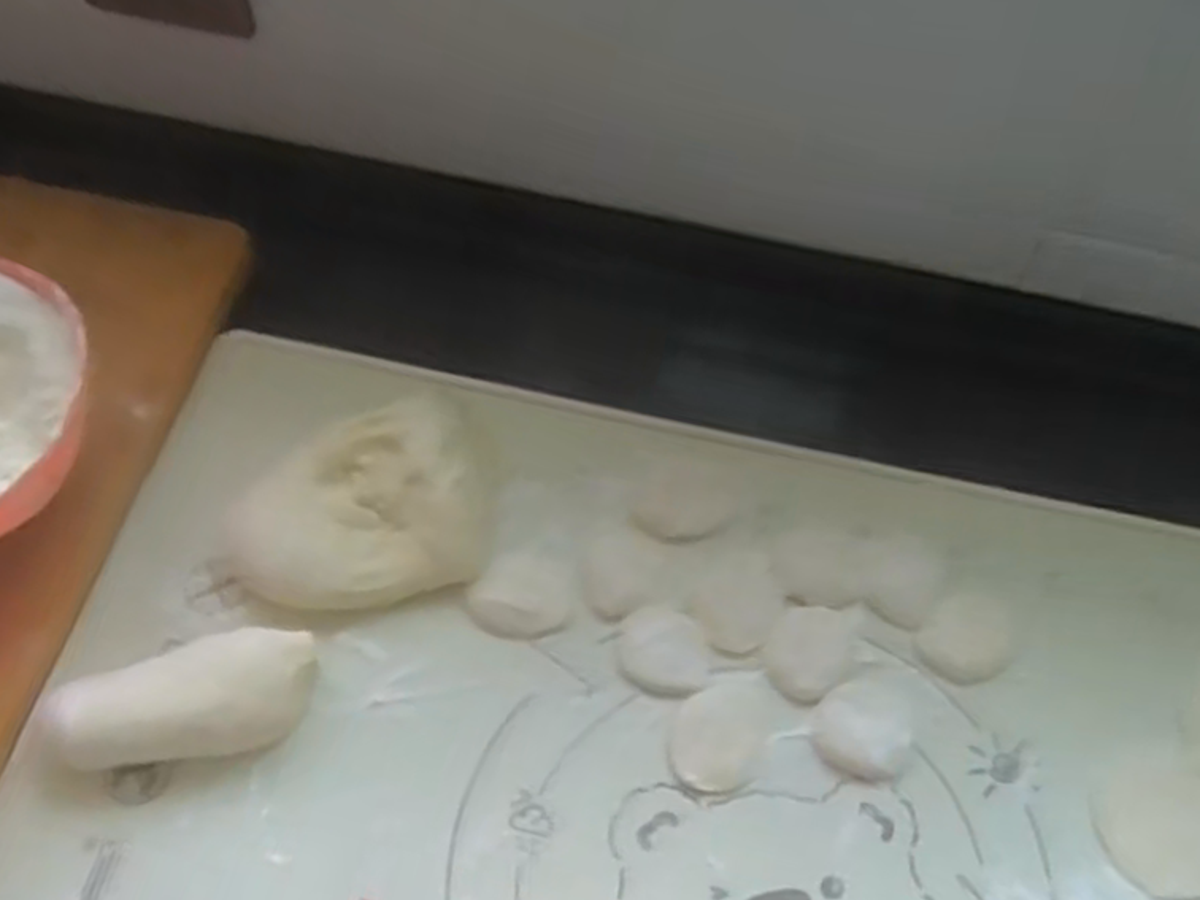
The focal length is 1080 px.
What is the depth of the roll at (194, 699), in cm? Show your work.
Edges: (38, 730), (317, 671)
Real span ≈ 12.4 cm
Apparent span = sqrt((317 - 38)^2 + (730 - 671)^2) = 285 px
Depth = focal length * real span / apparent span = 1080 * 12.4 / 285 = 47.0 cm
